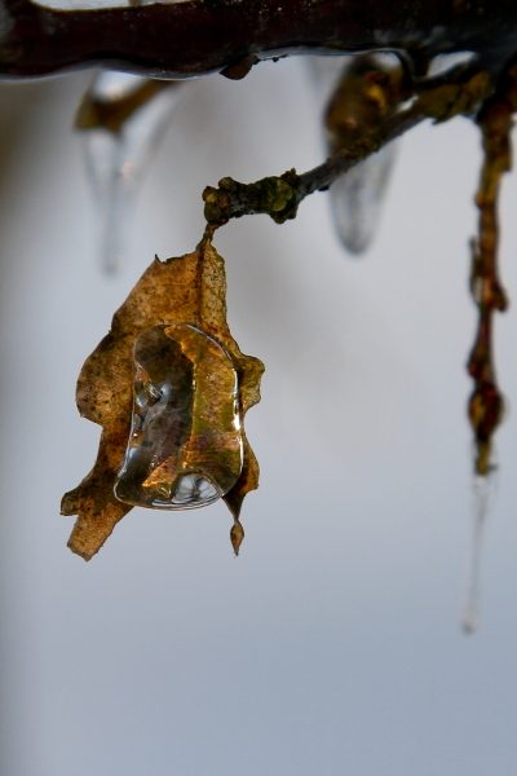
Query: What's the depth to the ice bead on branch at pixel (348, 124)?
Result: 0.156 m.
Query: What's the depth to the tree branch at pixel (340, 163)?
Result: 0.122 m.
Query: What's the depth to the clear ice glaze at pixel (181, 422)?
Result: 0.122 m.
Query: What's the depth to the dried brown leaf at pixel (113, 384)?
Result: 0.123 m.
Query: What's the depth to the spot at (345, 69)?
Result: 0.147 m.
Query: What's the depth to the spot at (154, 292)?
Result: 0.123 m.
